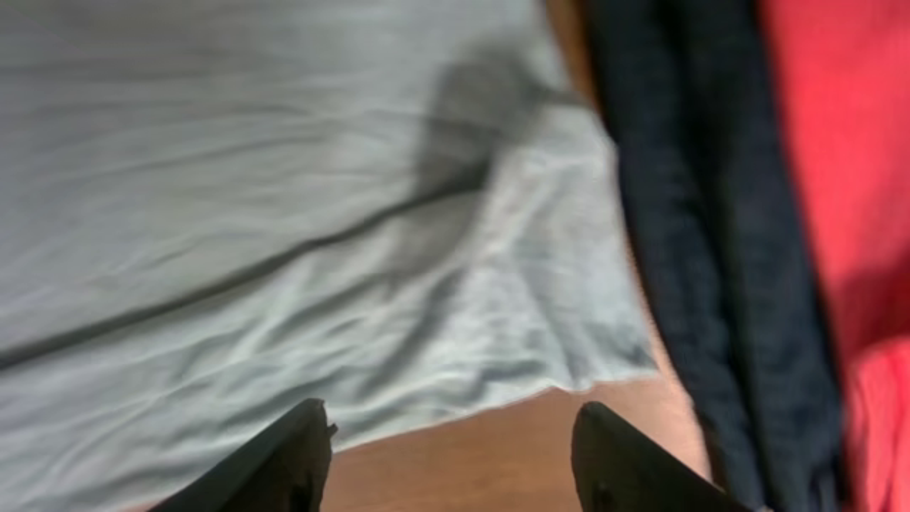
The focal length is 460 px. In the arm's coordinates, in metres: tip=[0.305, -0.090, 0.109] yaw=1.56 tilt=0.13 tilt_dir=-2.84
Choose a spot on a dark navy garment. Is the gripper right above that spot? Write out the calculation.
Dark navy garment: at (680, 63)
Spot straight below the gripper: (462, 267)
Offset right in the picture ≈ 0.078 m
Offset up in the picture ≈ 0.079 m
Picture right, in the arm's axes = (cos(yaw), sin(yaw)) = (cos(1.56), sin(1.56)) = (0.011, 1.000)
Picture up, in the arm's axes = (-sin(yaw), cos(yaw)) = (-1.000, 0.011)
Move = offset right × picture right + offset up × picture up = 0.078 × (0.011, 1.000) + 0.079 × (-1.000, 0.011) = (-0.078, 0.079) m
Goal = tip + move = (0.305, -0.090) + (-0.078, 0.079) = (0.227, -0.011) m
Length of the move = √((-0.078)² + 0.079²) = 0.111 m
Lined up (within 0.02 m)? 0.111 ≥ 0.02, so no
